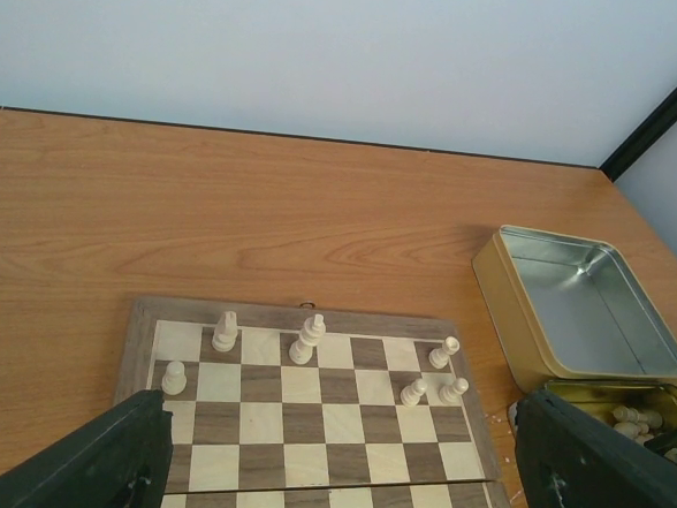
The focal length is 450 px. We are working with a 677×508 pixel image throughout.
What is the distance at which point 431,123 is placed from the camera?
0.676 m

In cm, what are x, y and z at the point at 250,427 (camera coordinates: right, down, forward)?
(-6.1, 12.1, 31.2)

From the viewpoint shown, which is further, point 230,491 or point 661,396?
point 661,396

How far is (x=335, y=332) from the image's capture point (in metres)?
0.386

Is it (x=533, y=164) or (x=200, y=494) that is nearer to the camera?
(x=200, y=494)

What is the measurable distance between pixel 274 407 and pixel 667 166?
2.697 feet

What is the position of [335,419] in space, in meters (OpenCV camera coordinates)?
(-0.002, 0.124, 0.335)

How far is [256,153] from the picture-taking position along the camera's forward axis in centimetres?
54.3

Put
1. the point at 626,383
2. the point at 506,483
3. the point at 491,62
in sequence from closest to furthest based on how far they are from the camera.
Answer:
the point at 506,483 < the point at 626,383 < the point at 491,62

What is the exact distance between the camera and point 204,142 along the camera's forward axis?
20.77 inches

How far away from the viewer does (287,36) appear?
514mm

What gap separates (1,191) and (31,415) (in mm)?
216

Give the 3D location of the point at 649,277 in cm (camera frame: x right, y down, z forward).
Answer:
(45.2, 3.3, 64.7)

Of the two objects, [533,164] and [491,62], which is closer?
[491,62]

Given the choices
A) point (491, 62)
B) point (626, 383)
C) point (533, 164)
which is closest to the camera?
point (626, 383)

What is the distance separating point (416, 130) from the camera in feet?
2.229

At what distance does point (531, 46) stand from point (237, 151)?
42.2cm

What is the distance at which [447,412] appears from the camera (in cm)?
36.9

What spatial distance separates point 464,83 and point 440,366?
0.424 meters

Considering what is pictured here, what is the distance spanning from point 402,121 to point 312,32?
19.6 cm

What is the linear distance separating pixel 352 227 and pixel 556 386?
0.260m

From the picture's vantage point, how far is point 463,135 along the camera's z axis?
2.341 ft

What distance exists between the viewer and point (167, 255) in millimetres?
411
